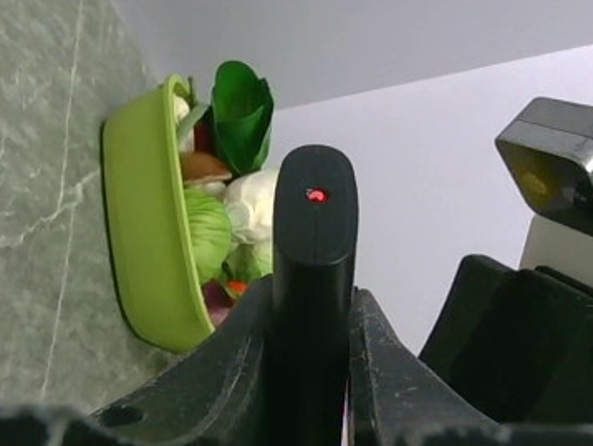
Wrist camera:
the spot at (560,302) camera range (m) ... 0.208
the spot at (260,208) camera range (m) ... 0.655
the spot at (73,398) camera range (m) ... 0.472
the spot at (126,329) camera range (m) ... 0.594
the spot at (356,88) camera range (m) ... 1.014
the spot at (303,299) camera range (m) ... 0.100
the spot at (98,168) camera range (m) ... 0.618
